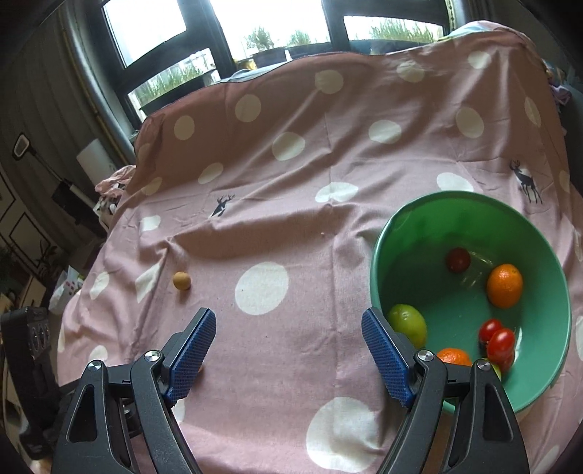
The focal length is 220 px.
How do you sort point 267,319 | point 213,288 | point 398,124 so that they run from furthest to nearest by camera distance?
point 398,124, point 213,288, point 267,319

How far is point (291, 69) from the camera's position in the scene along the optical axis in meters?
0.40

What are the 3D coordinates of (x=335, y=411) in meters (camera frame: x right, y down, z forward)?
(0.035, 0.127, 0.142)

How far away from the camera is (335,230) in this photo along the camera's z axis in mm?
262

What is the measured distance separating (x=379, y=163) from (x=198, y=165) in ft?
1.38

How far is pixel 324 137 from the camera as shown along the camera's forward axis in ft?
1.30

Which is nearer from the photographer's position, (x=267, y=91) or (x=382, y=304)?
(x=382, y=304)

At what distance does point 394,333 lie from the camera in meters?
0.09

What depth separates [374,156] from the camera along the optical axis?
361 millimetres

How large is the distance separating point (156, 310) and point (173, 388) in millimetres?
247

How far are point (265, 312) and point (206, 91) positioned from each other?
1.786ft

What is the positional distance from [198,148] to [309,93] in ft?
1.00

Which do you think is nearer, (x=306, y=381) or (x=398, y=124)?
(x=306, y=381)

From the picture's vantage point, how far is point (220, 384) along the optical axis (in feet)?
0.64

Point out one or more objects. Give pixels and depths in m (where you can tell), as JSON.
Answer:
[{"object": "green fruit", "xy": [407, 324], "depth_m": 0.158}, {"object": "windows", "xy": [273, 26]}, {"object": "cloth", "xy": [291, 182], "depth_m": 0.360}, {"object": "green bowl", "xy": [379, 255], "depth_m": 0.154}]

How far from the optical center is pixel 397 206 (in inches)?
11.04

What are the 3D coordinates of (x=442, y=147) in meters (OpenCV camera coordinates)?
(0.293, -0.199, 0.329)

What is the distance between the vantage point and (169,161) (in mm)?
518
